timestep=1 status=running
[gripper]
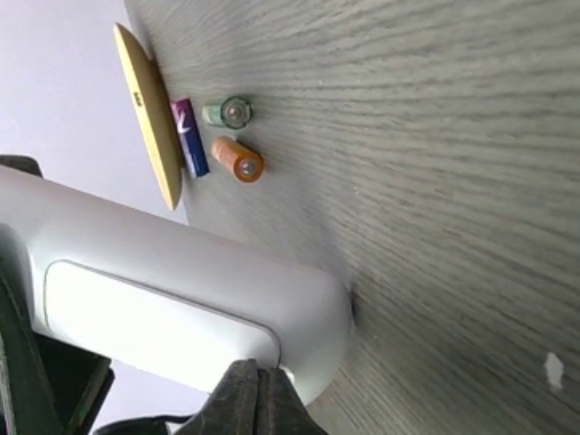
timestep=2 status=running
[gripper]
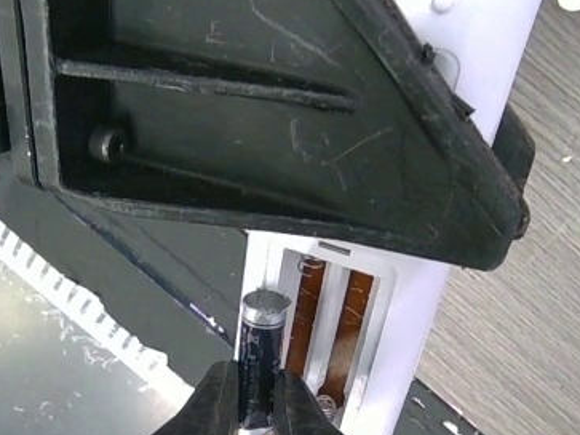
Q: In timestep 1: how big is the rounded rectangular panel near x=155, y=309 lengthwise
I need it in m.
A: 0.050 metres
